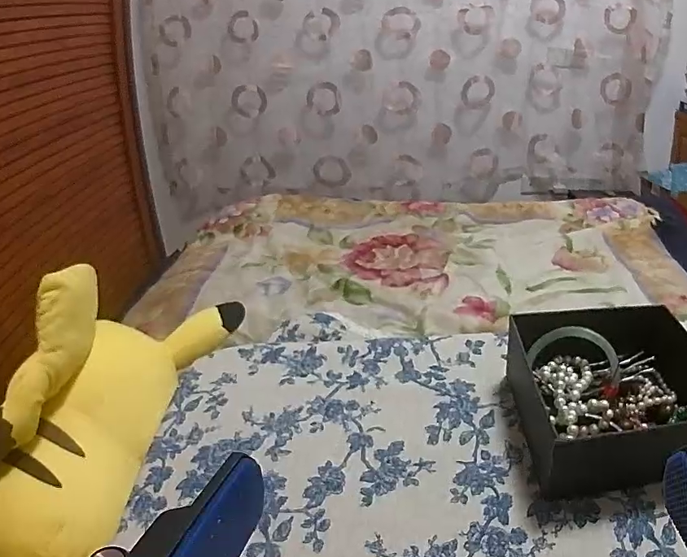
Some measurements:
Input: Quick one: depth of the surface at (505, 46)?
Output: 188.0 centimetres
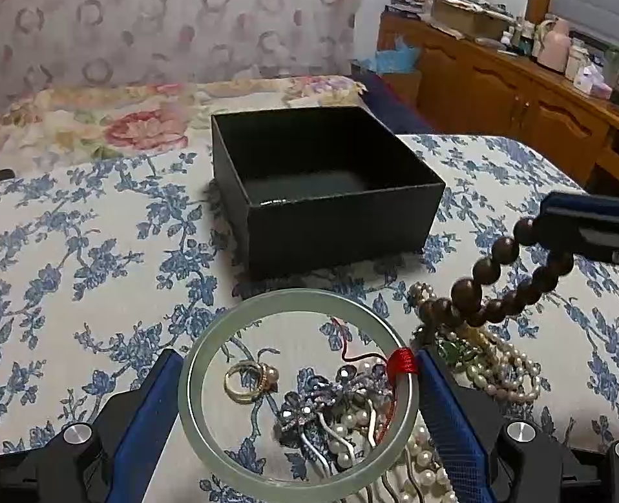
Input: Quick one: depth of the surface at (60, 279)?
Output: 22.2 centimetres
